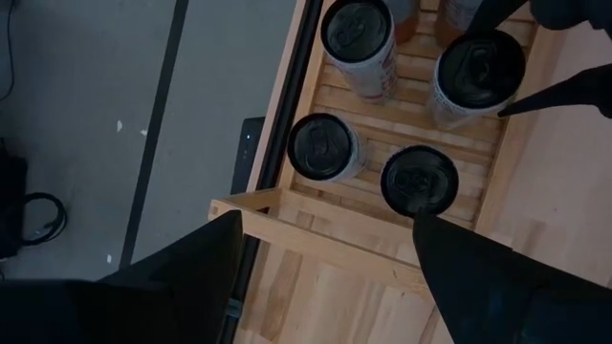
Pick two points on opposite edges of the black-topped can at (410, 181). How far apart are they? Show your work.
True size ≈ 5.4 cm
Edge pixels: (380, 186), (457, 175)
Size in pixels = √((457 − 380)² + (186 − 175)²) = 78 px
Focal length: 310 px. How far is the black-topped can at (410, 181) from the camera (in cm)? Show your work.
Distance from the camera = focal length × true size / size in pixels = 310 × 5.4 / 78 = 21.5 cm
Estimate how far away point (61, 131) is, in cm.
167.4
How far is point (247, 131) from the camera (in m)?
0.856
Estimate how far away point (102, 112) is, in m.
1.587
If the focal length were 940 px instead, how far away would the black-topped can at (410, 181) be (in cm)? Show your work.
Distance from the camera = focal length × true size / size in pixels = 940 × 5.4 / 78 = 65.1 cm
